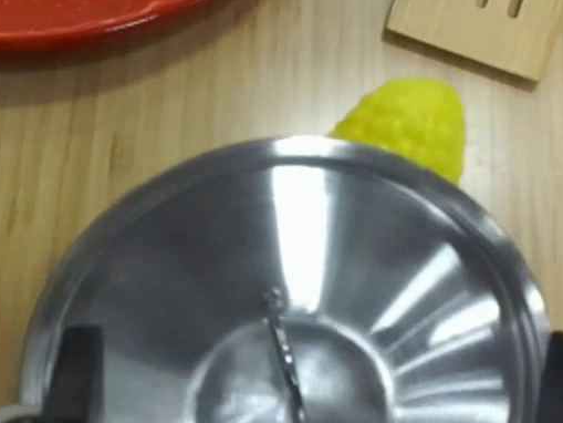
If you stretched a string from the spot at x=550, y=172 straight to the spot at x=332, y=83, how long would it be, in inches? Answer in JSON. -> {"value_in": 3.2}
Range to the spot at x=142, y=379, in inches? Answer in JSON. -> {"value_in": 6.9}
Assess if the spot at x=313, y=268 is at a larger distance from the camera than the spot at x=550, y=172. Answer in JSON. -> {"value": false}
Looking from the camera, how much further away is the spot at x=332, y=83 than the spot at x=115, y=236, in inches? Answer in JSON. -> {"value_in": 4.9}
Estimate depth: the spot at x=546, y=143. (Unit: inches) Answer in JSON. -> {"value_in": 11.9}
What depth does the camera see the spot at x=355, y=410 at, in inches? Answer in JSON. -> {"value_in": 7.1}
